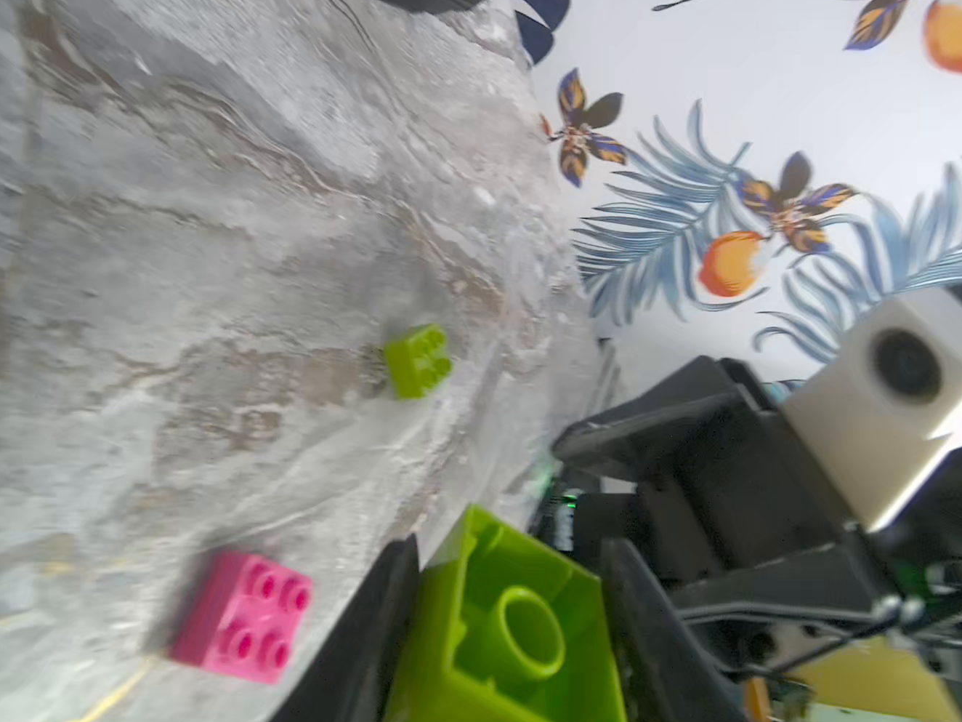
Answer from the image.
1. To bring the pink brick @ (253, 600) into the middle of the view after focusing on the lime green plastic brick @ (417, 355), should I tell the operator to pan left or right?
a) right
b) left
b) left
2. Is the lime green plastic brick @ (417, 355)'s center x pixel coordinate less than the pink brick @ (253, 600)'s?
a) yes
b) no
b) no
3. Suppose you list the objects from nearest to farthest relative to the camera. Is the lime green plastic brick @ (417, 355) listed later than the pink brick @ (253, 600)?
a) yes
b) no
a) yes
